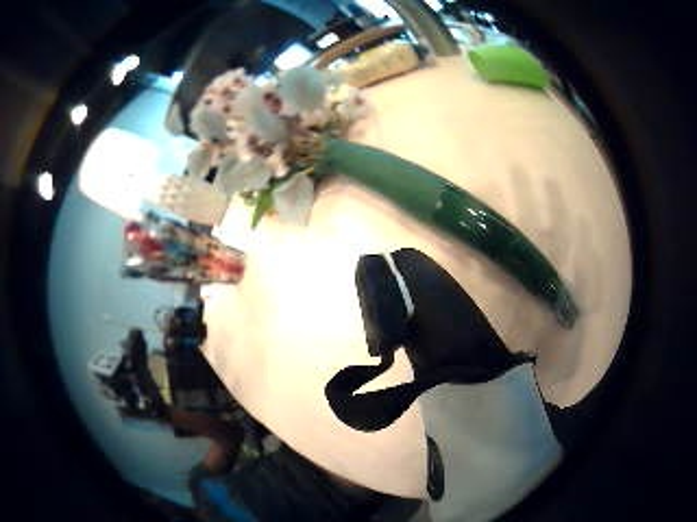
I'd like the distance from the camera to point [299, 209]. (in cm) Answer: 20.7 centimeters.
